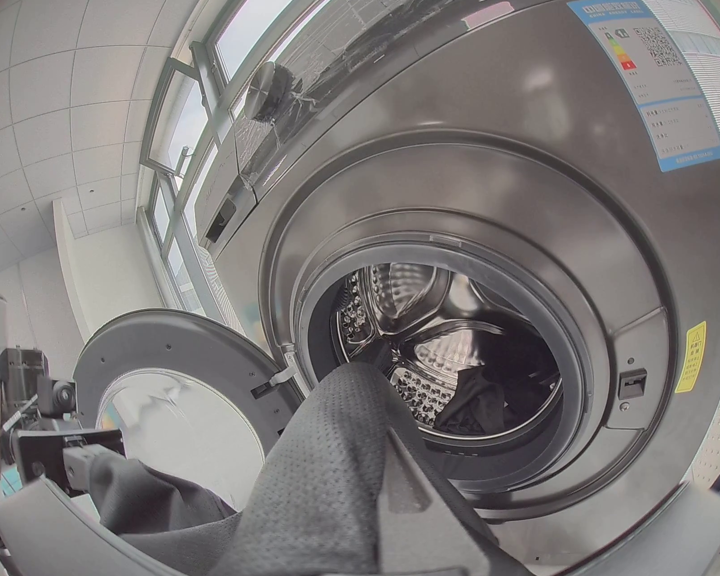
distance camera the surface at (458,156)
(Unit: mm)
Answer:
127 millimetres
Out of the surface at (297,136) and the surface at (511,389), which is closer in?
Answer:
the surface at (297,136)
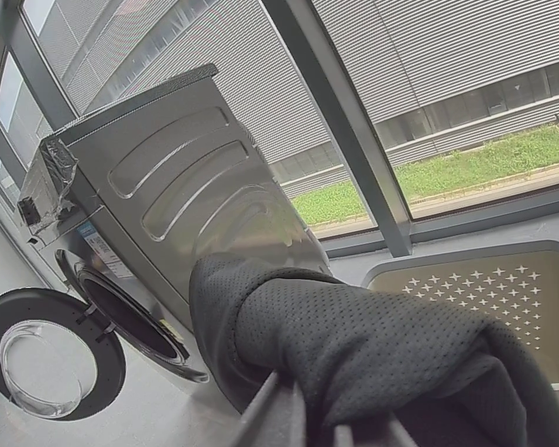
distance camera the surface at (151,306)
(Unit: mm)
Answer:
487 millimetres
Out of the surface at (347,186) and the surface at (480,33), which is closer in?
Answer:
the surface at (480,33)
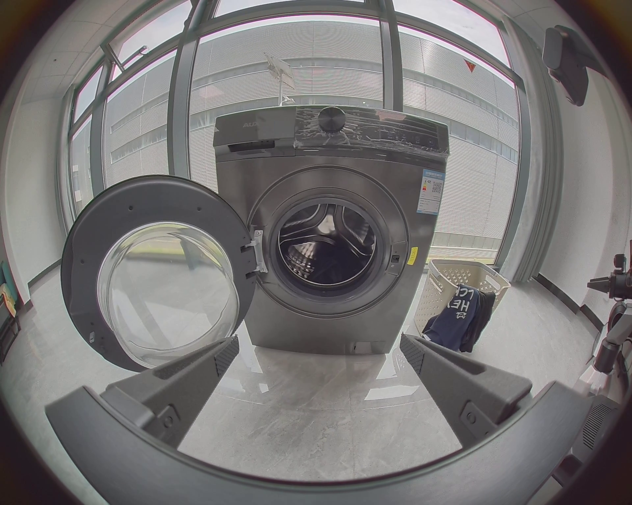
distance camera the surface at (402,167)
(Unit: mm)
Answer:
346 millimetres
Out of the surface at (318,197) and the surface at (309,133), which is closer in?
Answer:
the surface at (309,133)
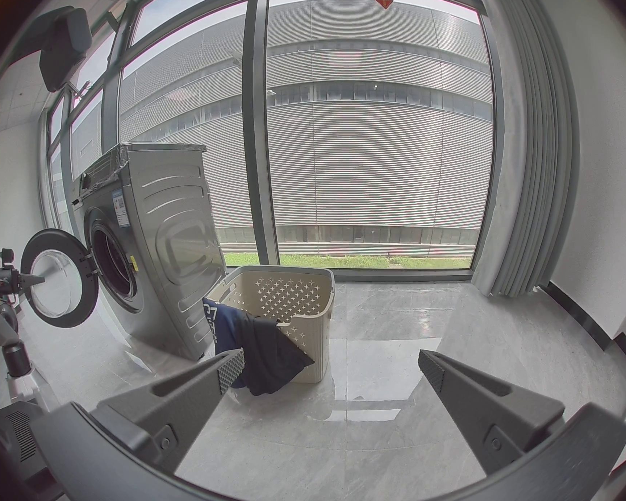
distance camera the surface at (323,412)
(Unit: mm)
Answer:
482 millimetres
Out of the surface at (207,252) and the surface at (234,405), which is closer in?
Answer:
the surface at (234,405)
